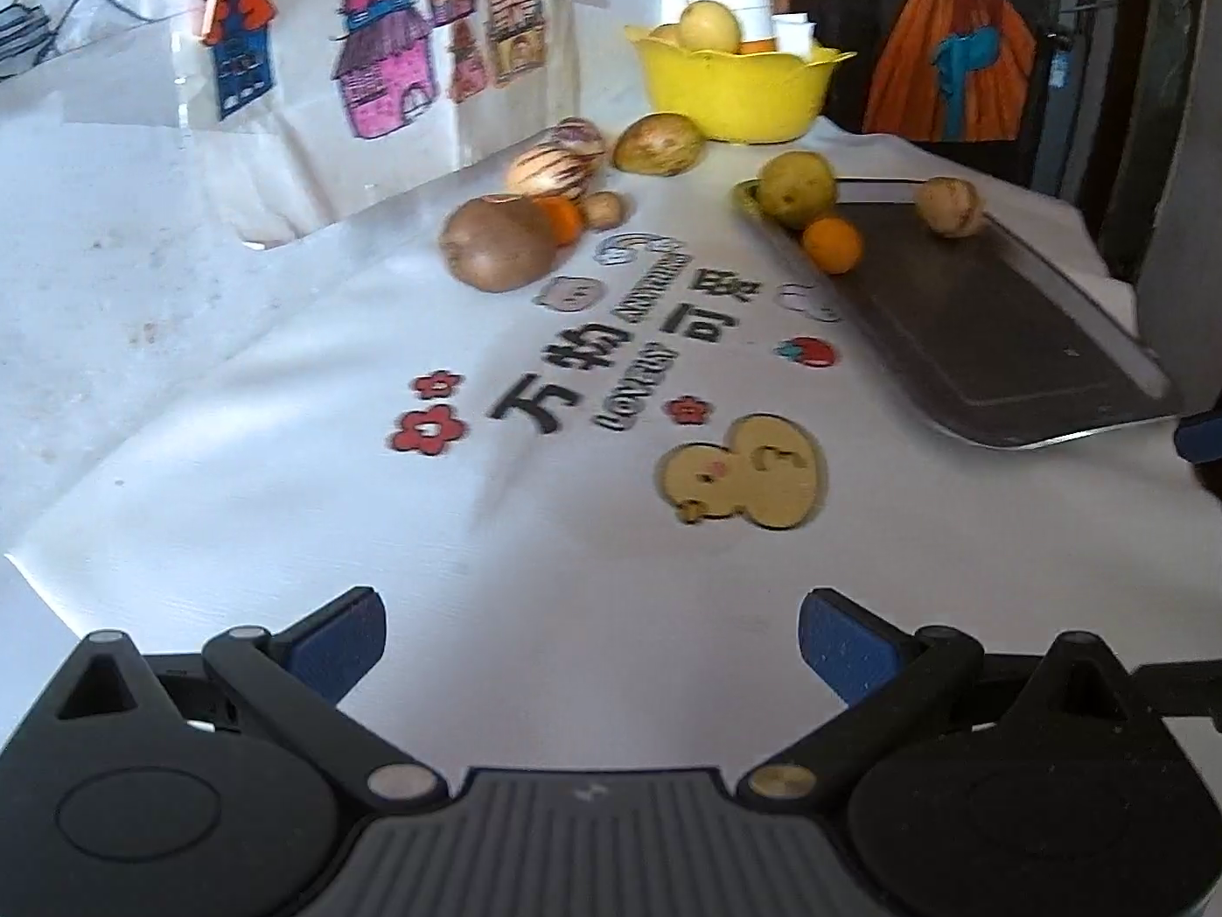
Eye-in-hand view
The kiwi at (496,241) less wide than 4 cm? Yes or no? No.
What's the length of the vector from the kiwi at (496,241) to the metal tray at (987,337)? Approximately 27.5 cm.
